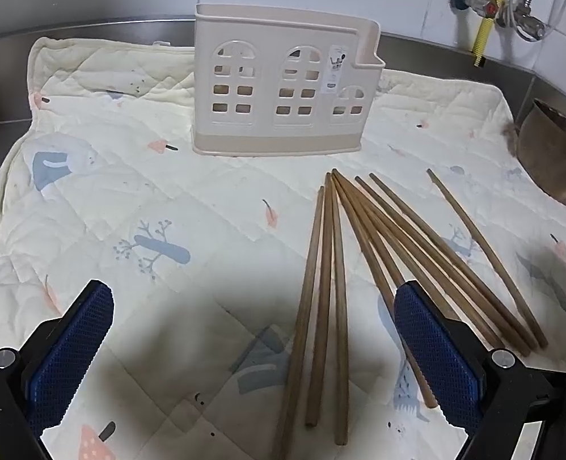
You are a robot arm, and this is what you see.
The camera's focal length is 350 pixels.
The image puts the beige plastic utensil holder located at (x=284, y=86) at a depth of 303 mm.
The segment joining the beige plastic utensil holder located at (x=284, y=86) and the quilted cream cloth located at (x=160, y=216) has a length of 162 mm.
Between the spot at (x=82, y=307) and the quilted cream cloth located at (x=160, y=216), the one closer to the camera is the spot at (x=82, y=307).
The range from the camera to the spot at (x=365, y=289) is 255 mm.
Measured point to point, the spot at (x=166, y=346) and the spot at (x=87, y=404) are 63 mm apart.
In the real scene, the spot at (x=430, y=271) and the spot at (x=365, y=289) are separated by 64 mm, point to point.
